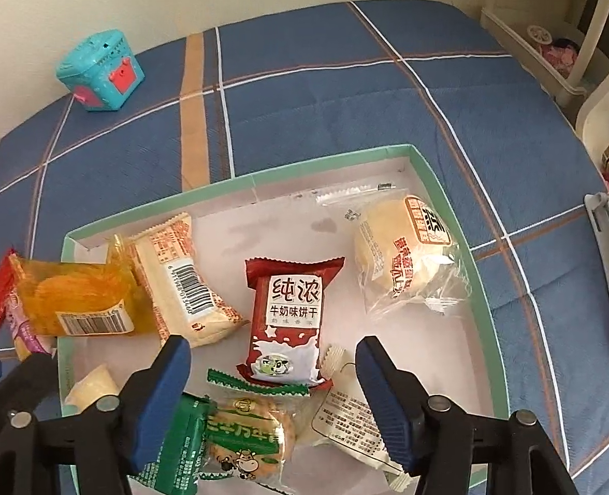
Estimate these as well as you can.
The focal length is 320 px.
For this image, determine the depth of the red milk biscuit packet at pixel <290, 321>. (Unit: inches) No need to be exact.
About 7 inches.
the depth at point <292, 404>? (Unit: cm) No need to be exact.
Looks like 17 centimetres.
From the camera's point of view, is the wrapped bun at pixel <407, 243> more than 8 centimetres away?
yes
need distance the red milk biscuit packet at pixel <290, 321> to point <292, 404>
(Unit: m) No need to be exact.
Looks like 0.05 metres.
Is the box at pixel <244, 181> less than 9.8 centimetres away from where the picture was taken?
no
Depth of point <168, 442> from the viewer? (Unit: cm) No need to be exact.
15 centimetres.
